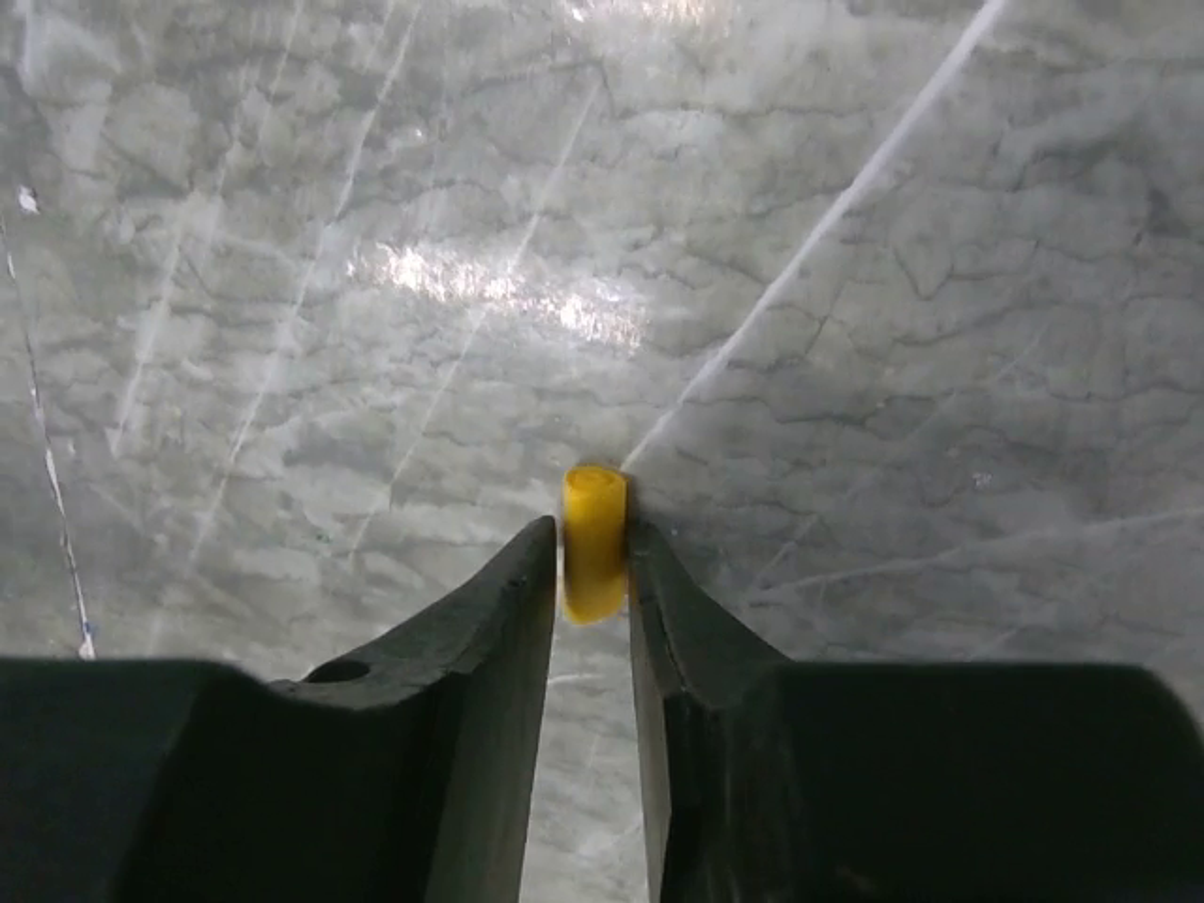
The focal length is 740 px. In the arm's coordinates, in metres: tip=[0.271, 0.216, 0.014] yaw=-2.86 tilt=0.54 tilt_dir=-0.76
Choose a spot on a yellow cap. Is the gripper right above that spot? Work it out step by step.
Yellow cap: at (595, 490)
Where the gripper would land: (589, 539)
Error right in the image ≈ 0.003 m
Error up in the image ≈ 0.013 m
Image right, in the arm's axes = (cos(yaw), sin(yaw)) = (cos(-2.86), sin(-2.86)) = (-0.961, -0.278)
Image up, in the arm's axes = (-sin(yaw), cos(yaw)) = (0.278, -0.961)
Move = error right · image right + error up · image up = 0.003 · (-0.961, -0.278) + 0.013 · (0.278, -0.961) = (0.001, -0.013) m
New position = tip + move = (0.271, 0.216) + (0.001, -0.013) = (0.272, 0.203) m
Length of the move = √(0.001² + (-0.013)²) = 0.013 m
Lined up (within 0.02 m)? 0.013 < 0.02, so yes
